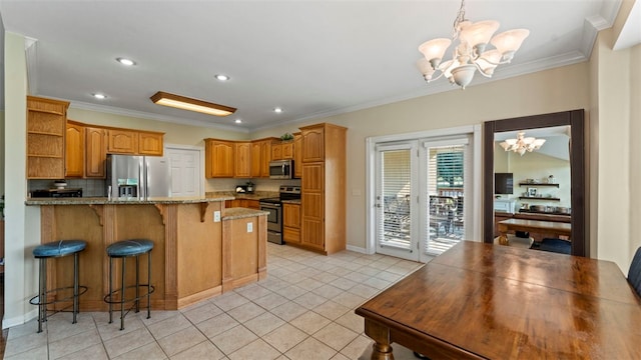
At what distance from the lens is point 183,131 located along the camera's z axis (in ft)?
19.4

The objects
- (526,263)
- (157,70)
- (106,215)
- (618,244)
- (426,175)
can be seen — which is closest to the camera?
(526,263)

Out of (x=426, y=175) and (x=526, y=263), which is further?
(x=426, y=175)

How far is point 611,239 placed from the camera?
2291 mm

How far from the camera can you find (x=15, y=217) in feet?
7.93

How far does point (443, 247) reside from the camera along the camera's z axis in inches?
157

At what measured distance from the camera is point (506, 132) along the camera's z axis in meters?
3.29

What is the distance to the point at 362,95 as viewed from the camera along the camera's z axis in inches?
168

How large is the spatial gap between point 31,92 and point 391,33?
193 inches

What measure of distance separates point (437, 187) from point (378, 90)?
5.66 ft

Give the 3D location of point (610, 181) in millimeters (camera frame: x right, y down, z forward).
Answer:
(2502, 13, 2295)

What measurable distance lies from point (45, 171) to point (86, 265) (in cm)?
137

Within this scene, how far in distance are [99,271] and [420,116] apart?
14.6 feet

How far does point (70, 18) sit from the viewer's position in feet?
7.32

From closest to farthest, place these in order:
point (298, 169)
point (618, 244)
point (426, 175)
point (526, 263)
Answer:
point (526, 263), point (618, 244), point (426, 175), point (298, 169)

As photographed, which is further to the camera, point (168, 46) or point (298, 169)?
point (298, 169)

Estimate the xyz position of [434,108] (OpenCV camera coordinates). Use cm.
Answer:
(167, -105, 390)

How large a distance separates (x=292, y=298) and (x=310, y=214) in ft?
6.61

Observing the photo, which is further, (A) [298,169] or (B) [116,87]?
(A) [298,169]

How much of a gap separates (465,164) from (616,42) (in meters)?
1.86

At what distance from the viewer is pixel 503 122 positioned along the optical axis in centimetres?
330

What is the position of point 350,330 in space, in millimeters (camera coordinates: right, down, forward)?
(266, 1358, 2396)

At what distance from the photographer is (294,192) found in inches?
216
